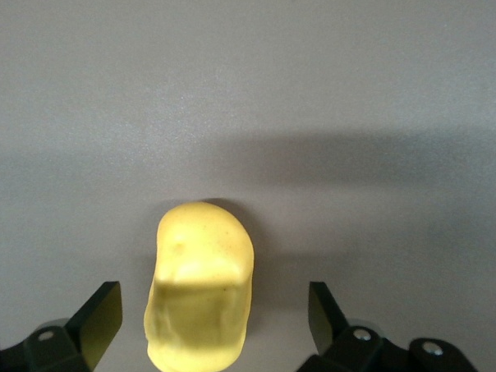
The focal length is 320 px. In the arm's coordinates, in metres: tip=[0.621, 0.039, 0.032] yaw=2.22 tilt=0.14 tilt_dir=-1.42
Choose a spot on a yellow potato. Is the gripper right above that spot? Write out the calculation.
Yellow potato: pixel (197, 310)
Going straight down, the gripper lands at: (215, 302)
Gap right in the image: about -0.005 m
Gap up in the image: about 0.003 m
Image right, in the arm's axes = (cos(yaw), sin(yaw)) = (cos(2.22), sin(2.22)) = (-0.605, 0.797)
Image up, in the arm's axes = (-sin(yaw), cos(yaw)) = (-0.797, -0.605)
Move = gap right * image right + gap up * image up = -0.005 * (-0.605, 0.797) + 0.003 * (-0.797, -0.605) = (0.001, -0.006) m
Goal = tip + move = (0.621, 0.039) + (0.001, -0.006) = (0.622, 0.033) m
Length of the move = sqrt(0.001^2 + (-0.006)^2) = 0.006 m
Lined up (within 0.02 m)? 0.006 < 0.02, so yes
